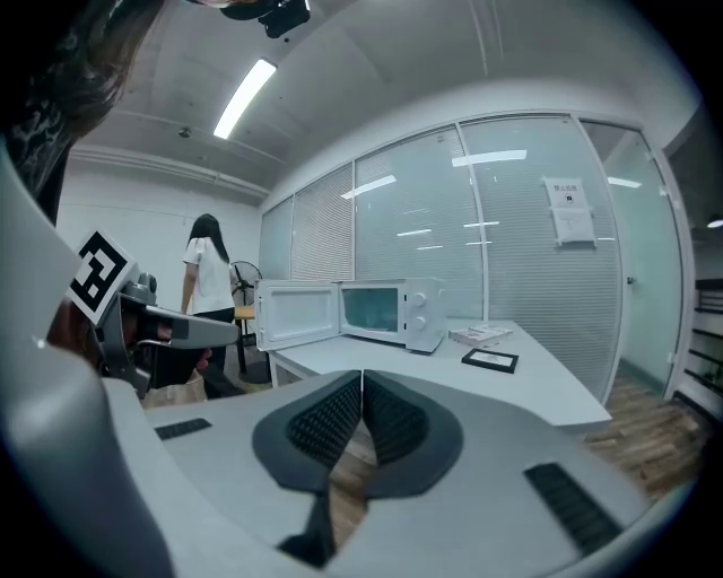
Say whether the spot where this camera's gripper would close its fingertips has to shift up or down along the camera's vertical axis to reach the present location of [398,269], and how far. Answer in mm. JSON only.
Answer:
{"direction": "up", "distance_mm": 198}

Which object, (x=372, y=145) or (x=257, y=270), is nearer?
(x=372, y=145)

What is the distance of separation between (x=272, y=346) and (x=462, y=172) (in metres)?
1.590

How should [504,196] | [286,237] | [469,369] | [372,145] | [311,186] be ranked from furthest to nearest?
[286,237]
[311,186]
[372,145]
[504,196]
[469,369]

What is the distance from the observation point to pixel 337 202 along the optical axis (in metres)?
1.736

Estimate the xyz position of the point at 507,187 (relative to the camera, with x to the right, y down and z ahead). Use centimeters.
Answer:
(100.5, -68.6, 86.2)

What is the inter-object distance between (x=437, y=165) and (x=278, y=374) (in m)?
1.712

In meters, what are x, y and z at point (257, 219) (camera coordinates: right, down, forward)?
(-2.017, -1.307, 2.864)

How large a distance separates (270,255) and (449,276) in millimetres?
2587

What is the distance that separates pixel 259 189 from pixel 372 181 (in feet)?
7.497

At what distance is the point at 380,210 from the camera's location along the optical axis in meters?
1.434

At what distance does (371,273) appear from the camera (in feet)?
4.882

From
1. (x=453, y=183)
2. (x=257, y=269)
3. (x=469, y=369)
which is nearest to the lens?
(x=469, y=369)

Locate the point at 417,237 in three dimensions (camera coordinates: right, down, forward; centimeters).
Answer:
(42.7, -38.3, 125.0)

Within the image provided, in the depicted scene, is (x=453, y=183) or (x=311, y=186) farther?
(x=311, y=186)

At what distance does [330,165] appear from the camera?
179.0cm

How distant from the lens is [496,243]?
0.939 metres

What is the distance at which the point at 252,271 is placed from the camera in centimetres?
270.4

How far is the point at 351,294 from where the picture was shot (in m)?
0.784

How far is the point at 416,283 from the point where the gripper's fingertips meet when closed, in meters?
0.469

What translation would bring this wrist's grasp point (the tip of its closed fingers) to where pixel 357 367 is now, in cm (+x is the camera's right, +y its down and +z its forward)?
(-0.5, 17.3, 34.8)

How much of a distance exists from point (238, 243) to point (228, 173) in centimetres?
128.5

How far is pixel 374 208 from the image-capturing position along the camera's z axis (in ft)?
4.810

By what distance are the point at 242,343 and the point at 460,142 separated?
2874 millimetres

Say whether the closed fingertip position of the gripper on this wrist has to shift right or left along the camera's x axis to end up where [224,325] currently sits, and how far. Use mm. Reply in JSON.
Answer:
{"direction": "left", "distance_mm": 140}

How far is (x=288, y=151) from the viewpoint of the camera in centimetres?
237.4

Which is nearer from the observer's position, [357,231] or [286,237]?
[357,231]
